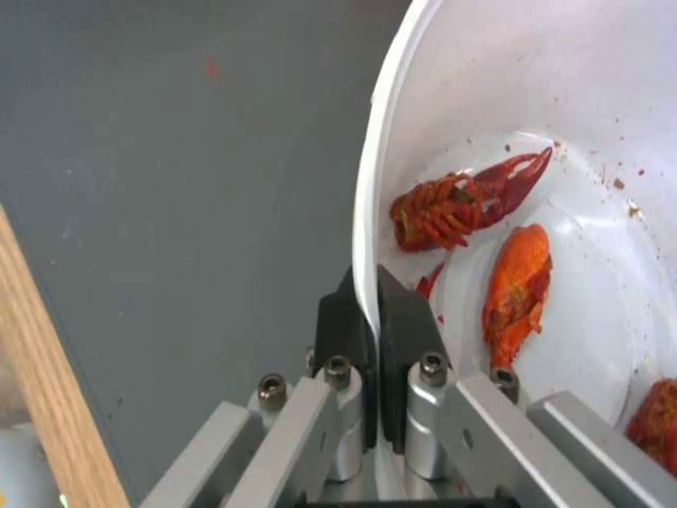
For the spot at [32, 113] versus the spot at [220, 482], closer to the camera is the spot at [220, 482].
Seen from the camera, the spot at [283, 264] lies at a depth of 18.5 cm.
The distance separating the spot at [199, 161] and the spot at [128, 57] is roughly 6.8 cm.
